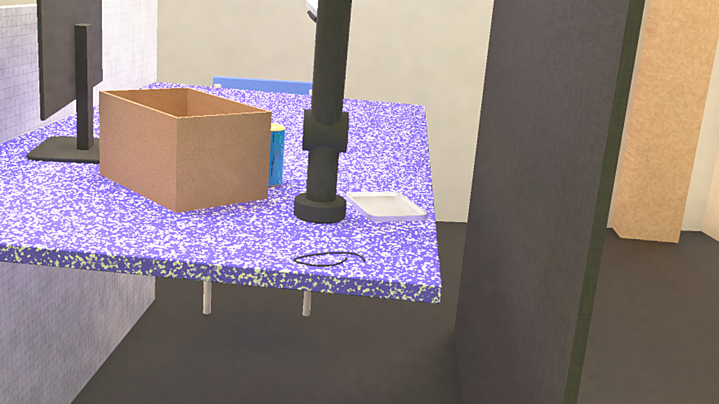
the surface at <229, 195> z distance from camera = 4.9 feet
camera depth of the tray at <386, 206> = 5.1 feet
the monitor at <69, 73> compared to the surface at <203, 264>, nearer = the surface at <203, 264>
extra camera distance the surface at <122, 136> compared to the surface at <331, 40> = 0.7 feet
